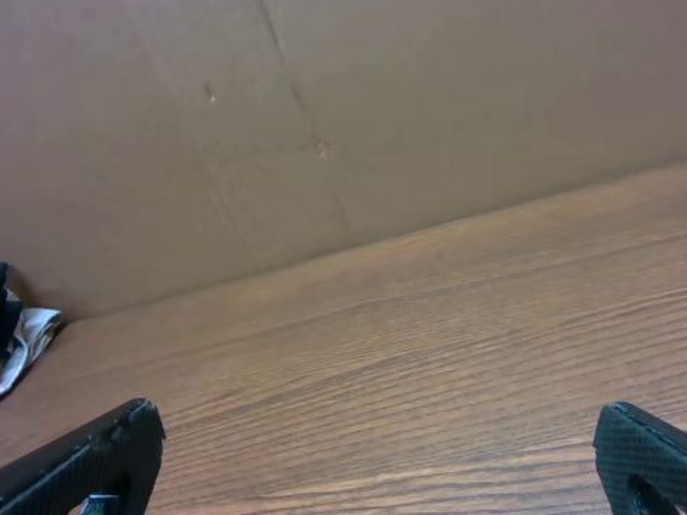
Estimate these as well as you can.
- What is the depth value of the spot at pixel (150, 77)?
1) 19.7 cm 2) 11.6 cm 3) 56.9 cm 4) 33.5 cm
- 3
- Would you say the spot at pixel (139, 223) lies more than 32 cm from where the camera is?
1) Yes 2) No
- 1
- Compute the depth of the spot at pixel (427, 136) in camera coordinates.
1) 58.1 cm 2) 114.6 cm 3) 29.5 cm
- 1
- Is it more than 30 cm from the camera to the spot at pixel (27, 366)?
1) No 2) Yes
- 2
